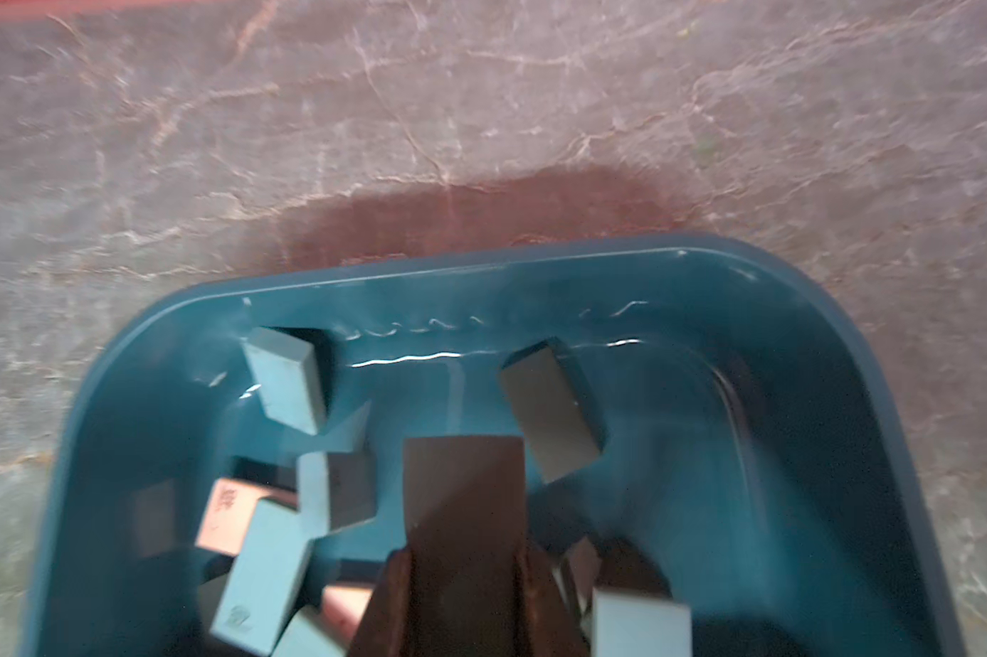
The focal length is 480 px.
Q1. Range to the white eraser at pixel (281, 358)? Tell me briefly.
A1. Roughly 17.5 centimeters.

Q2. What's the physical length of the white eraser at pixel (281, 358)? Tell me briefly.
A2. Best guess, 4.6 centimeters.

